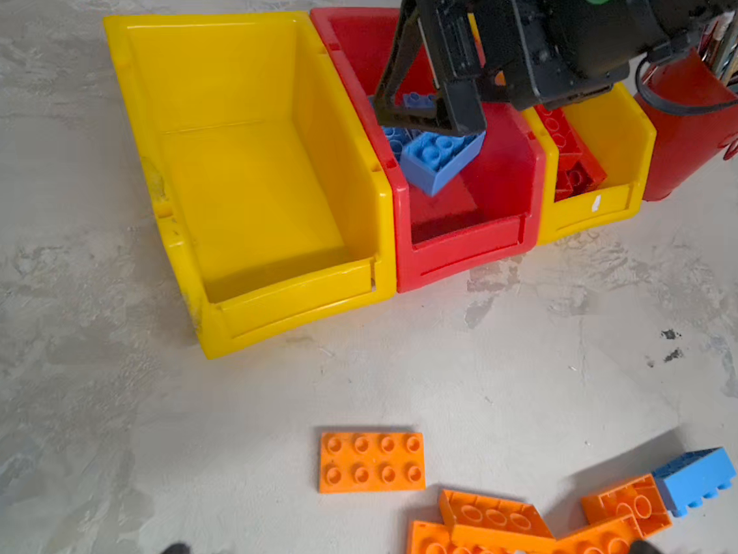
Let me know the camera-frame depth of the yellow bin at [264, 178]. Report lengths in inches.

Approximately 13 in.

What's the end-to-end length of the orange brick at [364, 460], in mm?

It comes to about 62 mm.

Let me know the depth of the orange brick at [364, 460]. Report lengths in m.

Roughly 0.26 m.

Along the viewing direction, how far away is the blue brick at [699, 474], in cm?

Close to 30 cm.

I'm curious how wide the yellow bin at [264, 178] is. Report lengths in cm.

I'd say 12 cm.

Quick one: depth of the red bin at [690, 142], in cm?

I'd say 38 cm.

